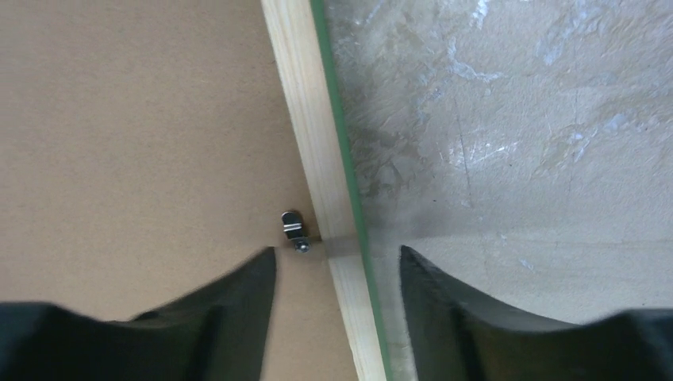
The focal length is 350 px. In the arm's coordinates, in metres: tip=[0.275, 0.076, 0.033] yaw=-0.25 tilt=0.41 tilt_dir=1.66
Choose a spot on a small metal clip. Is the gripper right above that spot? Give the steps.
Small metal clip: pixel (293, 228)
Going straight down, the gripper lands at: (338, 256)
Gap right in the picture ≈ -0.024 m
Gap up in the picture ≈ 0.004 m
Picture right, in the arm's axes = (cos(yaw), sin(yaw)) = (cos(-0.25), sin(-0.25)) = (0.969, -0.247)
Picture up, in the arm's axes = (-sin(yaw), cos(yaw)) = (0.247, 0.969)
Move = gap right × picture right + gap up × picture up = -0.024 × (0.969, -0.247) + 0.004 × (0.247, 0.969) = (-0.022, 0.010) m
Goal = tip + move = (0.275, 0.076) + (-0.022, 0.010) = (0.253, 0.086) m
Length of the move = √((-0.022)² + 0.010²) = 0.024 m
Lined up (within 0.02 m)? 0.024 ≥ 0.02, so no
